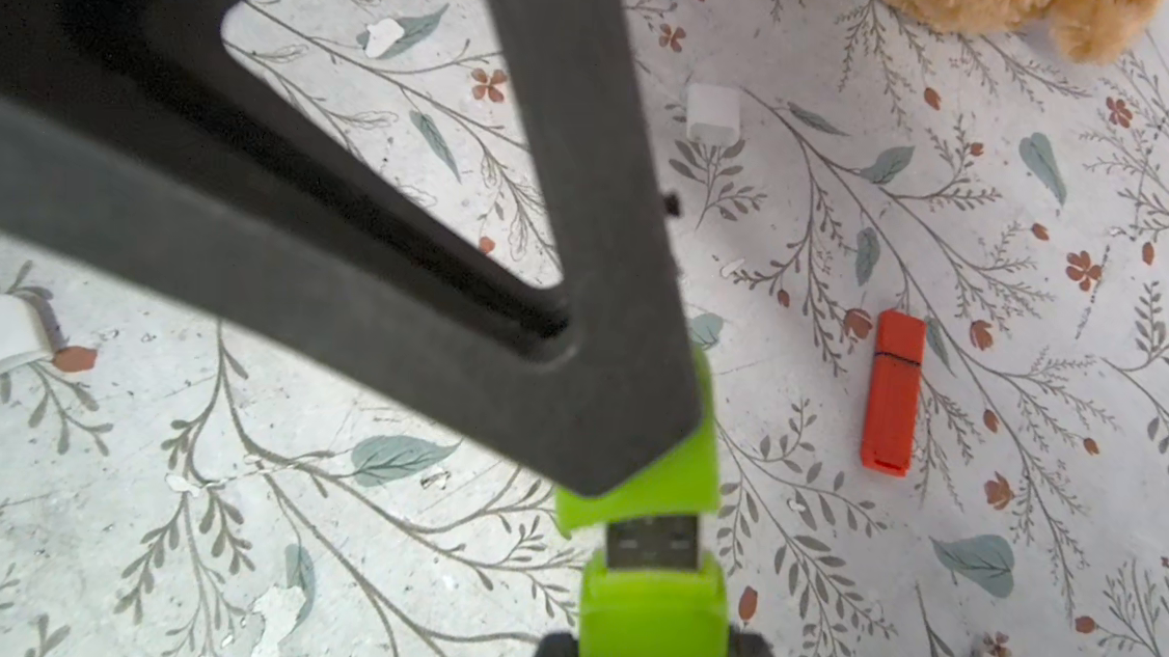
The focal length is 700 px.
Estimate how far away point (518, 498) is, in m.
0.224
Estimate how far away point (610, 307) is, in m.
0.062
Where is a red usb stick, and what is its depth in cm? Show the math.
Location: (899, 330)
Edges: (884, 473), (904, 314)
Size in the image = sqrt((904 - 884)^2 + (473 - 314)^2) = 160 px
Real size ≈ 5.5 cm
Depth = focal length * real size / size in the image = 700 * 5.5 / 160 = 24.1 cm
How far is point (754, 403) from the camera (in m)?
0.250
